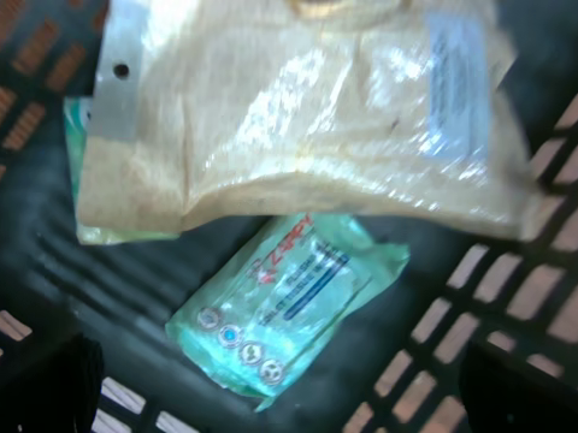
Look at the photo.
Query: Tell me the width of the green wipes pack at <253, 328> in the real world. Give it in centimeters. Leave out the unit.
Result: 6.8
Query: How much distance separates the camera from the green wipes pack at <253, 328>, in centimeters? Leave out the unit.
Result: 21.2
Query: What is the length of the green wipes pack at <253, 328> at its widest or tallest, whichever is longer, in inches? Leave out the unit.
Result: 4.7
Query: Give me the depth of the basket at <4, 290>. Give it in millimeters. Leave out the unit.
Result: 205
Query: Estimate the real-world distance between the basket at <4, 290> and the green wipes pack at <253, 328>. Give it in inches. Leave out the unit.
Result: 5.3
